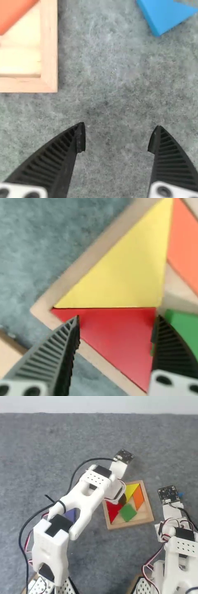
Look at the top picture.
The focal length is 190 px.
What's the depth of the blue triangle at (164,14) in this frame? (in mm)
130 mm
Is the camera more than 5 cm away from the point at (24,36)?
yes
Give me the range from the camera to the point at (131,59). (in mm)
138 mm
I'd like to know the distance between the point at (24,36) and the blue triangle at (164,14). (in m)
0.096 m
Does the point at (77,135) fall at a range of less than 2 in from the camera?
no
